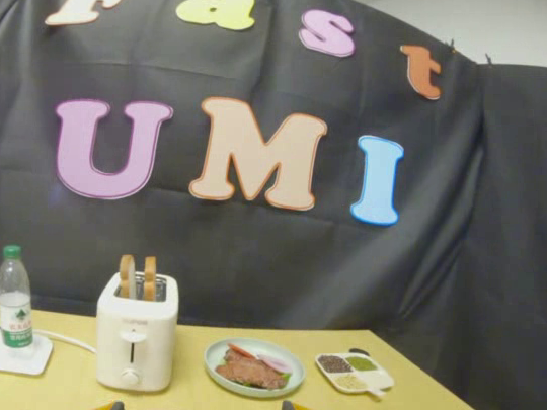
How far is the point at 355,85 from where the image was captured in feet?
3.01

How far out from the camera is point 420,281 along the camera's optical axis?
97.2cm

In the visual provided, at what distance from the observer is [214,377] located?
1.576 ft

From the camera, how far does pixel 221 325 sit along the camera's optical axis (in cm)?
81.9

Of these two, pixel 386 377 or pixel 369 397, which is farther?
pixel 386 377

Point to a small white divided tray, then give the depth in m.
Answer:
(354,372), 0.608 m

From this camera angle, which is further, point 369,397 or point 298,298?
point 298,298

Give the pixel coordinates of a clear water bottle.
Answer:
[14,300]

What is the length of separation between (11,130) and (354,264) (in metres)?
1.02

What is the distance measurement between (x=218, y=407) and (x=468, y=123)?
1244 millimetres

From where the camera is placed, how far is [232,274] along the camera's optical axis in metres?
0.83

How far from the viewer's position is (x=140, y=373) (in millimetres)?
388

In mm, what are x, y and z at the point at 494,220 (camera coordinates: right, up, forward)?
(746, -3, 935)

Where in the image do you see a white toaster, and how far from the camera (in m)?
(137, 340), 0.375 m

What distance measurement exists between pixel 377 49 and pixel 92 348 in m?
1.22

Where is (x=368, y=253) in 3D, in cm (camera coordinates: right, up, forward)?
(28.0, -15.1, 93.9)

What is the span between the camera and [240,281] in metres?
0.84

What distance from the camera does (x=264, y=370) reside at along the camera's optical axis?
507 mm

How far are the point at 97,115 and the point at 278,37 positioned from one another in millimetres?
547

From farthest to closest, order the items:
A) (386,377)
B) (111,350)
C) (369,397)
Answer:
(386,377) > (369,397) > (111,350)
